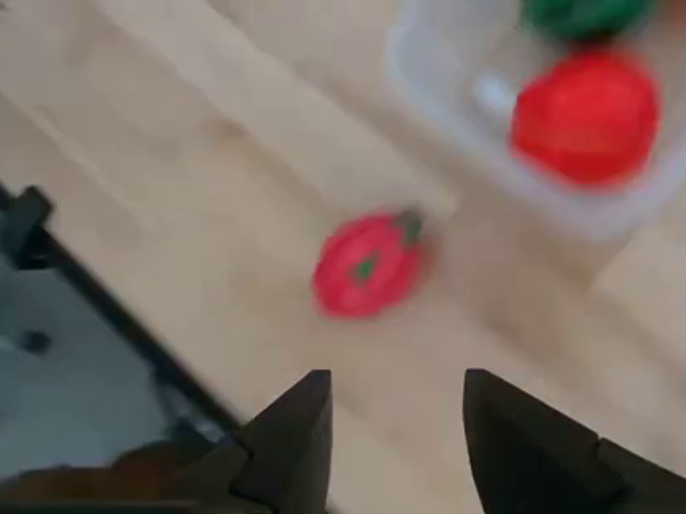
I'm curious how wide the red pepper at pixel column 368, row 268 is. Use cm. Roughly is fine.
5 centimetres.
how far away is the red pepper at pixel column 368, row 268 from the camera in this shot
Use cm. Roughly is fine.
26 centimetres.
